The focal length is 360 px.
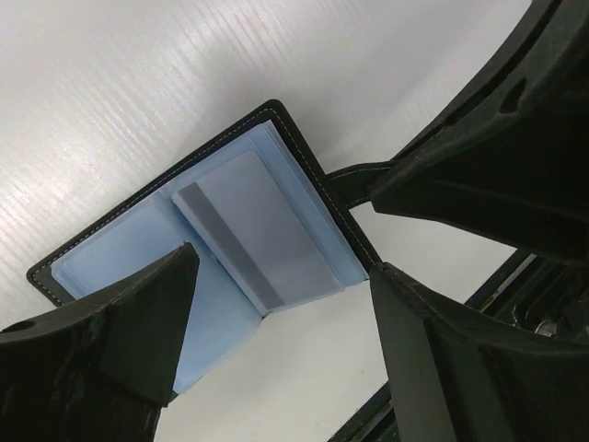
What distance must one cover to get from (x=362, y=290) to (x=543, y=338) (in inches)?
6.84

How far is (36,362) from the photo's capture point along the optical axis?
0.060 meters

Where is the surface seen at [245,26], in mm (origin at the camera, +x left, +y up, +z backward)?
(28, 106, -191)

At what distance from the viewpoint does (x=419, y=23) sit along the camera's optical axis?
0.744ft

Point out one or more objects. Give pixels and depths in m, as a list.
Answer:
- silver-grey card [253,230]: 0.183 m

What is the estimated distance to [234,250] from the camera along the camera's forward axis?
19.0 cm

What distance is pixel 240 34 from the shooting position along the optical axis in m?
0.191

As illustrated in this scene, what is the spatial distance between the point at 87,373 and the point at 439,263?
0.241 meters

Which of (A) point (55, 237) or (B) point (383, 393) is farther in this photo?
(B) point (383, 393)

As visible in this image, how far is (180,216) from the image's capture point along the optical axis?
0.186 m

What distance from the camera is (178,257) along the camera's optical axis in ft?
0.459

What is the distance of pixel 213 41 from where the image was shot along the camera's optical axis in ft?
0.613

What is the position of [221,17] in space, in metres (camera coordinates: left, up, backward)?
(0.039, 0.109, -0.186)

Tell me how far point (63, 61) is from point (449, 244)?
259 mm

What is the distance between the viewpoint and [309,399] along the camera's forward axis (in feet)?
0.798

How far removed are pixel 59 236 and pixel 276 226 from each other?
108 mm

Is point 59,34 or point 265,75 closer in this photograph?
point 59,34

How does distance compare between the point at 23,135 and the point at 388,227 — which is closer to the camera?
the point at 23,135
